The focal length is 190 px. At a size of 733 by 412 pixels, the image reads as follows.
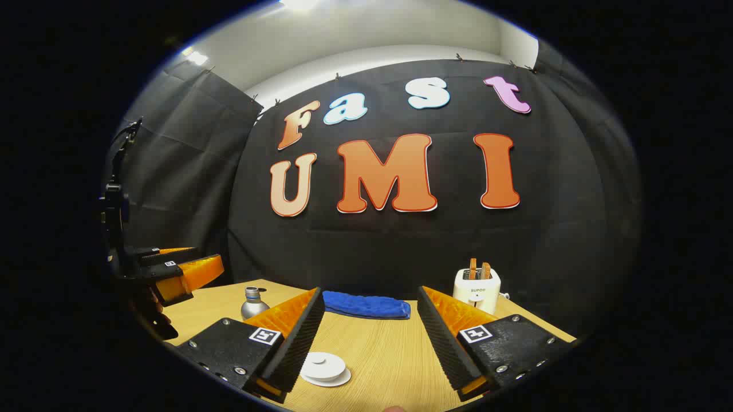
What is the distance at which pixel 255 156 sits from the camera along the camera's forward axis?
1003 mm

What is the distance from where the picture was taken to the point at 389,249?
613 millimetres

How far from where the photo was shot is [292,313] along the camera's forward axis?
97mm

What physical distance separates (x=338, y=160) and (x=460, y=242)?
1.909 ft

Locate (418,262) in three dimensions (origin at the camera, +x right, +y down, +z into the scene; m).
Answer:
(0.168, 0.198, 0.574)

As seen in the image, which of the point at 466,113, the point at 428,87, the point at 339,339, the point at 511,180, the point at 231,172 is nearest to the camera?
the point at 339,339

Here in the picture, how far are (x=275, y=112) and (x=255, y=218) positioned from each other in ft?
2.99

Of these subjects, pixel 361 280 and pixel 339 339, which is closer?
pixel 339 339

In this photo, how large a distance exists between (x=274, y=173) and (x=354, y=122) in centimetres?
51.7

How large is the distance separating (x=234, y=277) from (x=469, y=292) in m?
1.17

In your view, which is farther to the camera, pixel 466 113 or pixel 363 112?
pixel 363 112

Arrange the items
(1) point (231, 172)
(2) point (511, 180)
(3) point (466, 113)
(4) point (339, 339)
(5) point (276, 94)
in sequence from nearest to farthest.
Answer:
(4) point (339, 339), (2) point (511, 180), (3) point (466, 113), (1) point (231, 172), (5) point (276, 94)

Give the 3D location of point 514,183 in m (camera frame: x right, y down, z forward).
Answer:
(0.467, -0.097, 0.442)

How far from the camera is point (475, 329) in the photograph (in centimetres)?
6.2

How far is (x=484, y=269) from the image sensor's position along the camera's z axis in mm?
401

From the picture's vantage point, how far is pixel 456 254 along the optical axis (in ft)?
1.73

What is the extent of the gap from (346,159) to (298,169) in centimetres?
26.9

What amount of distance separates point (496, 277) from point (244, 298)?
0.83 meters

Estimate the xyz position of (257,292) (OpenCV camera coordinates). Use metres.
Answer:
(-0.194, 0.163, 0.248)

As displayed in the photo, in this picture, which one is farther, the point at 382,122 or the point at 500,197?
the point at 382,122

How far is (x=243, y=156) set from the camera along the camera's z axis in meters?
1.02

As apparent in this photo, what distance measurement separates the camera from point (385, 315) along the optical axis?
0.46 meters

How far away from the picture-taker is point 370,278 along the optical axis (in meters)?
0.63
